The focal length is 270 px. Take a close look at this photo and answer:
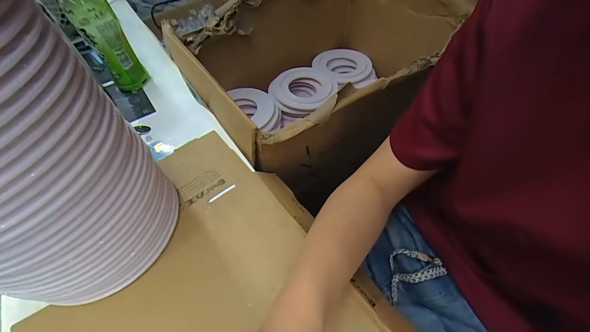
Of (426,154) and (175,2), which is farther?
(175,2)

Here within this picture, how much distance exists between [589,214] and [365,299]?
213mm

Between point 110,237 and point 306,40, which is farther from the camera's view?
point 306,40

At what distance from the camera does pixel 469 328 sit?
366 millimetres

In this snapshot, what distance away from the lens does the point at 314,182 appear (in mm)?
577

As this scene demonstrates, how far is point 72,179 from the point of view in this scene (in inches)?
8.12

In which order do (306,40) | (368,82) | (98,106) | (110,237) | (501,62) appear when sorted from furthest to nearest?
(306,40), (368,82), (110,237), (98,106), (501,62)

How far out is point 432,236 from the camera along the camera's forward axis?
1.324 ft

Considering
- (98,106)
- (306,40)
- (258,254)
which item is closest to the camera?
(98,106)

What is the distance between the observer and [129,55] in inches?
19.49

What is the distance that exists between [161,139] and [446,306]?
0.51 meters

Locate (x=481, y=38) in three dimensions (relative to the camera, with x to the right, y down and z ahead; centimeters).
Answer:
(14.7, -10.0, 21.0)

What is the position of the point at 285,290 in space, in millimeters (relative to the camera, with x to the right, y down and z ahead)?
(-9, 115, 246)

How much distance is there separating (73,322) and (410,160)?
16.48 inches

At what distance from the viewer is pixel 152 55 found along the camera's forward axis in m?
0.60

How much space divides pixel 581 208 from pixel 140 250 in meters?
0.42

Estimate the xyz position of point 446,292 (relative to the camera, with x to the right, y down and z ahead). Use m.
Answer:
(0.214, 0.178, 0.377)

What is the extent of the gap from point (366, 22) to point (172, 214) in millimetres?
811

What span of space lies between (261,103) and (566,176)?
687 millimetres

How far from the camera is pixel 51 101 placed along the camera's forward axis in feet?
0.60

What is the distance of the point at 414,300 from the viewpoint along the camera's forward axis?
403mm

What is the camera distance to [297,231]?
350 millimetres

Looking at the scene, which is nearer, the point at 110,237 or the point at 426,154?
the point at 110,237
